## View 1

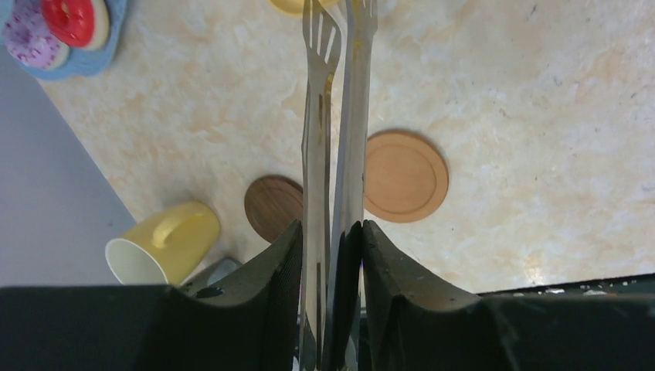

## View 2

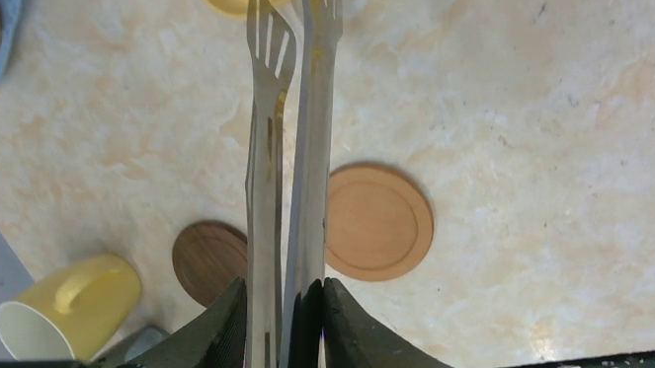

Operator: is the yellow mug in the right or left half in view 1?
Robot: left
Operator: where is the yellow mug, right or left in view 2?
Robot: left
